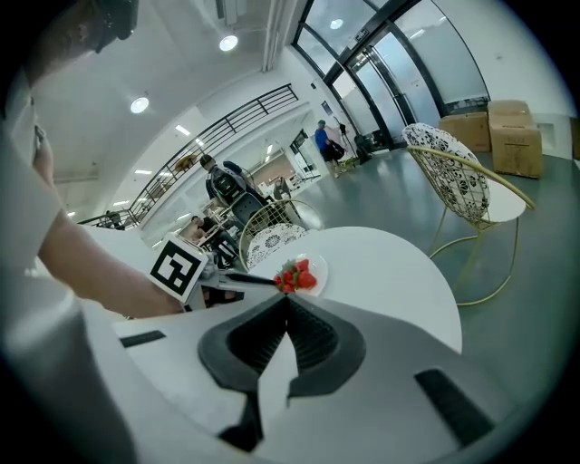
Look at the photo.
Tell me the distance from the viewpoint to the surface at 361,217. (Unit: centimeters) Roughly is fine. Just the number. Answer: 175
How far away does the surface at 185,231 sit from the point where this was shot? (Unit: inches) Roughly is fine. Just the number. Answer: 167
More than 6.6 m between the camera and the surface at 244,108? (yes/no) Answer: no
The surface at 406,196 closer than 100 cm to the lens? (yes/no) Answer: no
